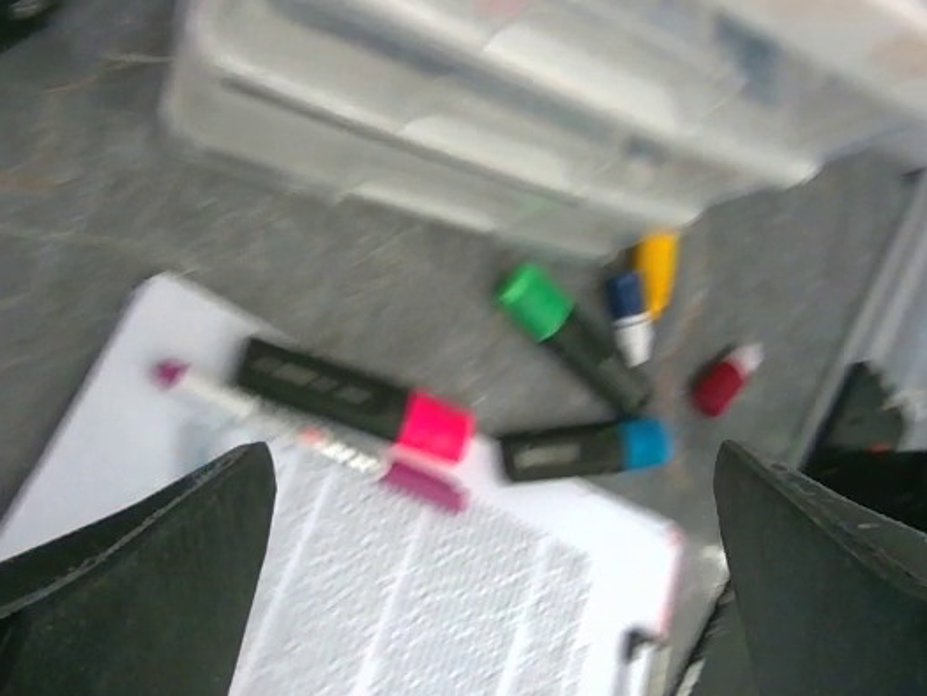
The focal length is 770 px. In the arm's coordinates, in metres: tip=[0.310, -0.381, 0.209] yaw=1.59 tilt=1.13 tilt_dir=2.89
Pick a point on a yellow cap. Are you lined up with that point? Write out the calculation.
Yellow cap: at (654, 257)
Spot straight below the gripper: (268, 483)
Offset right in the image ≈ 0.205 m
Offset up in the image ≈ 0.127 m
Image right, in the arm's axes = (cos(yaw), sin(yaw)) = (cos(1.59), sin(1.59)) = (-0.019, 1.000)
Image up, in the arm's axes = (-sin(yaw), cos(yaw)) = (-1.000, -0.019)
Move = offset right × image right + offset up × image up = 0.205 × (-0.019, 1.000) + 0.127 × (-1.000, -0.019) = (-0.131, 0.203) m
Goal = tip + move = (0.310, -0.381) + (-0.131, 0.203) = (0.179, -0.178) m
Length of the move = √((-0.131)² + 0.203²) = 0.242 m
Lined up (within 0.02 m)? 0.242 ≥ 0.02, so no
